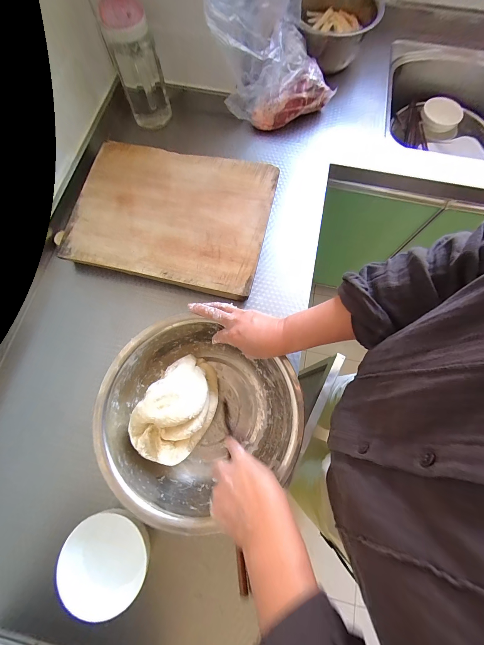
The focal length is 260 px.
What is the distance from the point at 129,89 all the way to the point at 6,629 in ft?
3.211

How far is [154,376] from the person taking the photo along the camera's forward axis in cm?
45.1

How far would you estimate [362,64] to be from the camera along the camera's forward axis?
2.464ft

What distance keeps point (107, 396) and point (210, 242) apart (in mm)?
325

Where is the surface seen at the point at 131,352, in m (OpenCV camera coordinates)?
(-0.170, 0.047, 0.389)

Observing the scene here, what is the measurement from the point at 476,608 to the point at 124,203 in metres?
0.652

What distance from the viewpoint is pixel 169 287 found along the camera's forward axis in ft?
1.693

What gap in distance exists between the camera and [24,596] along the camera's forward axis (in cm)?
38.5

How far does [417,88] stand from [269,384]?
103.7 centimetres

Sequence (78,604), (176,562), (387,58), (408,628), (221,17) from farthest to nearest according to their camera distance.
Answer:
(387,58), (221,17), (176,562), (78,604), (408,628)

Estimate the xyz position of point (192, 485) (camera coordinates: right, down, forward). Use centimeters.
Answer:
(-7.8, 25.3, 39.6)

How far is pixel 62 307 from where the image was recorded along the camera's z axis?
50.5 cm

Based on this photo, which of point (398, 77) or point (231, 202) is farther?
point (398, 77)

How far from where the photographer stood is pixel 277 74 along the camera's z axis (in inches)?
22.05

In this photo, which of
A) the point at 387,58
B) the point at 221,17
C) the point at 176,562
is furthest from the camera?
the point at 387,58

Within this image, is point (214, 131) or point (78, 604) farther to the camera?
point (214, 131)

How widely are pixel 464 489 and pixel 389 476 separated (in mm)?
58

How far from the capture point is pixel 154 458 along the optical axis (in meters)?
0.377

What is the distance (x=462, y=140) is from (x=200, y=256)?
0.929 meters

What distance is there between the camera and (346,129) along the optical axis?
78.9 centimetres

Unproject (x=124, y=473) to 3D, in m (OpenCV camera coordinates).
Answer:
(-0.163, 0.210, 0.352)

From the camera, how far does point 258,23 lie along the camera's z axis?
0.505 metres

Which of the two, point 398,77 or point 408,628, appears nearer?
point 408,628
